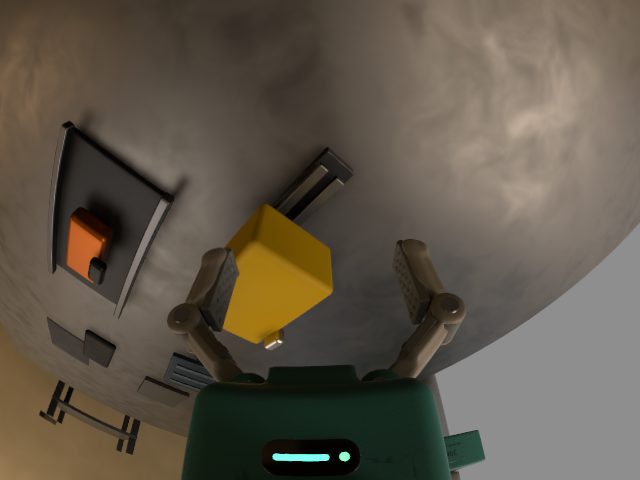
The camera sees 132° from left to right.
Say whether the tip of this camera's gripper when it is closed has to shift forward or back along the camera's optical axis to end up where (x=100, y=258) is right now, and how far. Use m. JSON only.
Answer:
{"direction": "forward", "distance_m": 0.100}

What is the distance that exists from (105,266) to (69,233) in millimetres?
54

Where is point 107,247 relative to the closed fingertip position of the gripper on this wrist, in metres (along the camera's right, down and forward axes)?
(-0.211, 0.000, 0.102)

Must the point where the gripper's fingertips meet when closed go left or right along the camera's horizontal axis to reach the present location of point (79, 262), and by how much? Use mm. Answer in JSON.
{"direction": "left", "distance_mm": 260}

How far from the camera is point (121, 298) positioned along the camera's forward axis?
0.903 ft

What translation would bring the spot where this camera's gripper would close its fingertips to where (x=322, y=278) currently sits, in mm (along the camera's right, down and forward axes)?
(4, 17, 49)

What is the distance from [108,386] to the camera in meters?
0.59

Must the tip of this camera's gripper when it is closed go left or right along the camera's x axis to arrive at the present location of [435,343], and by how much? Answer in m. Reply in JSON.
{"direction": "right", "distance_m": 0.039}

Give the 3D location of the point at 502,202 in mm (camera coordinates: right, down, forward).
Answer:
(178, -37, 228)

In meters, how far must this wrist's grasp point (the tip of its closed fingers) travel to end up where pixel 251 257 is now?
0.05

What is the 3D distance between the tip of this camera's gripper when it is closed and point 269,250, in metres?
0.04

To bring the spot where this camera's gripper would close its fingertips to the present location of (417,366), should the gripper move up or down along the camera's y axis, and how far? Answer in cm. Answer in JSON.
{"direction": "down", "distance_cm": 3.0}

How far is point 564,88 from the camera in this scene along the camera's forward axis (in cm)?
15.2

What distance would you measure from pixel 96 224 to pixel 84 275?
0.268ft

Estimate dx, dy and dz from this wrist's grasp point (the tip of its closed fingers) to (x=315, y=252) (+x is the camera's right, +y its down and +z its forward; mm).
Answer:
(-1, 1, 63)

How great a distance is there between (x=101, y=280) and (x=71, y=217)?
0.07 metres

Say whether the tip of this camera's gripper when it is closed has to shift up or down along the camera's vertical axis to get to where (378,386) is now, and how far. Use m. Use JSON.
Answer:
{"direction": "down", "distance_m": 0.025}

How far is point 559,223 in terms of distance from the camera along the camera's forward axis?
244mm

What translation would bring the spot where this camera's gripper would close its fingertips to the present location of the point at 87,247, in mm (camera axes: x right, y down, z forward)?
(-230, 0, 89)

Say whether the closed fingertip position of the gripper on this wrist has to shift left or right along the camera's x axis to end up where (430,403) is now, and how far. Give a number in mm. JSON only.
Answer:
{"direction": "right", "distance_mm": 27}
